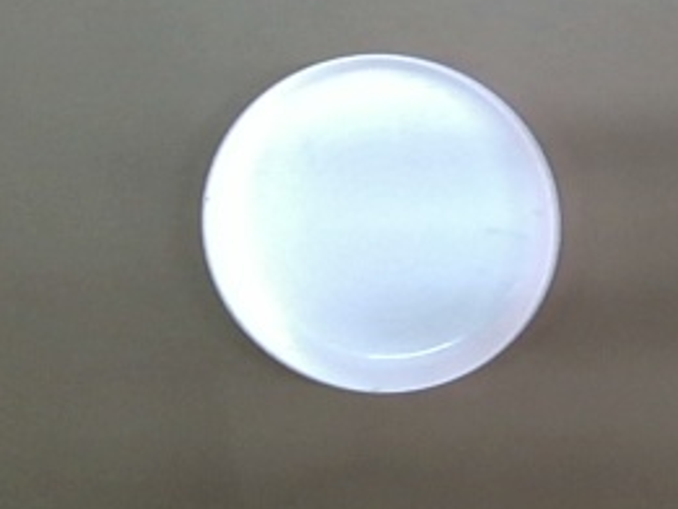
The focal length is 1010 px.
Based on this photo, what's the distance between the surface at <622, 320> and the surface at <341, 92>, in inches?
About 7.9 inches

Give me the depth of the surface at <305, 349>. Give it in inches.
About 22.5 inches

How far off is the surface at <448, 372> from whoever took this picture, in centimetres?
About 55.7 centimetres

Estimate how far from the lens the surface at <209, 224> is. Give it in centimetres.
About 54.9 centimetres

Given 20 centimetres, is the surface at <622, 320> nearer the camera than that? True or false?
False

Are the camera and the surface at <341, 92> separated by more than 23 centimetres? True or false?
True

